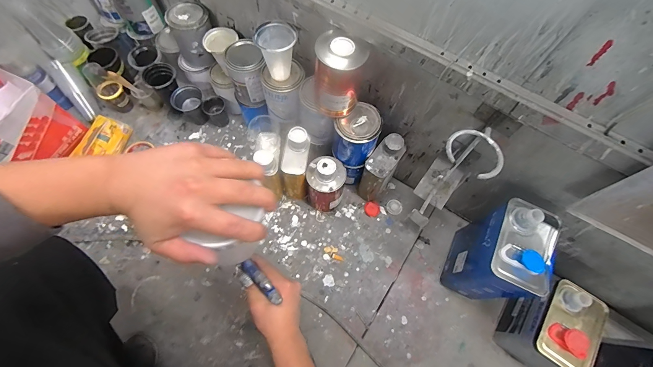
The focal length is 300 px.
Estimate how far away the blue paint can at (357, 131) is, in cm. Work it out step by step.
Endpoints: (357, 101), (357, 168)
Actual span ≈ 16.0 cm
Apparent span = 168 - 101 = 67 px
Depth = focal length * actual span / apparent span = 300 * 16.0 / 67 = 71.6 cm
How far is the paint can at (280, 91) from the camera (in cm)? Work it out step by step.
Endpoints: (292, 60), (293, 123)
Actual span ≈ 16.2 cm
Apparent span = sqrt((293 - 292)^2 + (123 - 60)^2) = 63 px
Depth = focal length * actual span / apparent span = 300 * 16.2 / 63 = 77.1 cm
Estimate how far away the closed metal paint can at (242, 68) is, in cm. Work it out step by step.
Endpoints: (239, 39), (258, 106)
Actual span ≈ 18.2 cm
Apparent span = sqrt((258 - 239)^2 + (106 - 39)^2) = 70 px
Depth = focal length * actual span / apparent span = 300 * 18.2 / 70 = 78.0 cm
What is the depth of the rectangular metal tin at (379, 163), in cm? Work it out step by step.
Endpoints: (400, 134), (362, 198)
Actual span ≈ 19.7 cm
Apparent span = sqrt((400 - 362)^2 + (198 - 134)^2) = 74 px
Depth = focal length * actual span / apparent span = 300 * 19.7 / 74 = 79.9 cm
